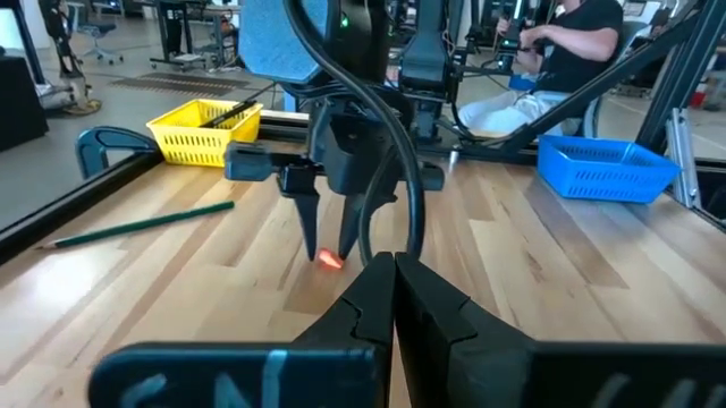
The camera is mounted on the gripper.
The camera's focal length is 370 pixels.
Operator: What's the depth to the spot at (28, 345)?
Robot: I'd say 9.3 inches.
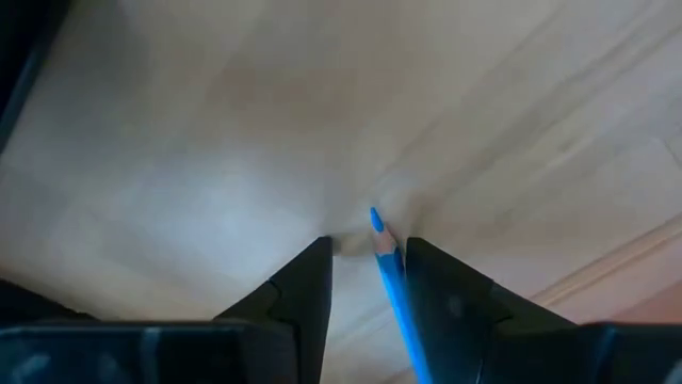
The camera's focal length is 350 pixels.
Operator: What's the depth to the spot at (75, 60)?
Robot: I'd say 3.0 inches.
